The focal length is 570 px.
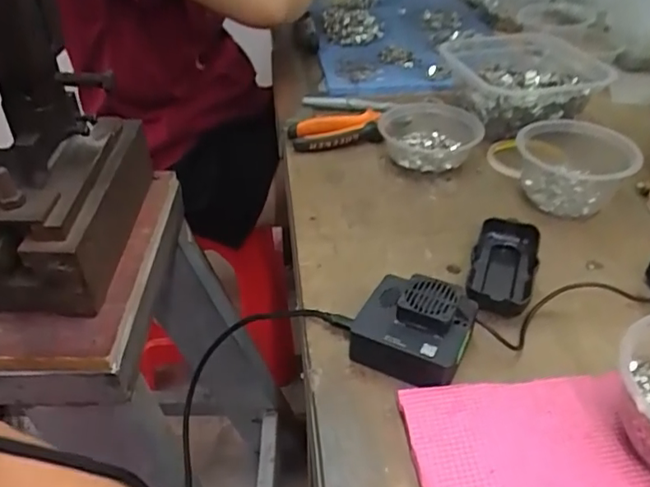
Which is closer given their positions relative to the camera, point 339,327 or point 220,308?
point 339,327

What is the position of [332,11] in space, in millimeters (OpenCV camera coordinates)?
(13, -379, 933)

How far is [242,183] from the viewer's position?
0.90m

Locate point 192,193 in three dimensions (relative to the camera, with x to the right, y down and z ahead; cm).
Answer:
(-21.3, -8.0, 91.3)

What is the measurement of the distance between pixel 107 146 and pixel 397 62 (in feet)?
1.45

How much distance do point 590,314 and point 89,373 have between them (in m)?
0.42

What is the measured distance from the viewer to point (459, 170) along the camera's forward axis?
62.8 cm

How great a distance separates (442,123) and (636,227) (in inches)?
9.61

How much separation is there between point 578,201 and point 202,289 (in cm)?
48.3

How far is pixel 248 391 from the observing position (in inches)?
38.17

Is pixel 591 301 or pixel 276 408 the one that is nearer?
pixel 591 301

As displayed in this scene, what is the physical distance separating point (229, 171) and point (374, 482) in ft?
2.00

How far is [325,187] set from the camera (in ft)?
2.01

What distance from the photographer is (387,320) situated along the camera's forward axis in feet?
1.38

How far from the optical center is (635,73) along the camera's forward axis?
86.7cm

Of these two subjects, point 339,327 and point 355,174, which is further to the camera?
point 355,174

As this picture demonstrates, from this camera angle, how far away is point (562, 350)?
0.44m

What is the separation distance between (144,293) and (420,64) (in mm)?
525

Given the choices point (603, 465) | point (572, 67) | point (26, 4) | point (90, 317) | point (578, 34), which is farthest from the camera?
point (578, 34)

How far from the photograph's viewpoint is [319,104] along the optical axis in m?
0.74

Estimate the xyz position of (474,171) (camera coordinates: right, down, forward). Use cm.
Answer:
(16.8, -8.1, 64.0)

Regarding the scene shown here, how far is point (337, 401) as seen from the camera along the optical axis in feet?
1.35

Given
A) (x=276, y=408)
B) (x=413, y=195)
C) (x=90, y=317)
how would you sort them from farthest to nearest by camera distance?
(x=276, y=408)
(x=413, y=195)
(x=90, y=317)
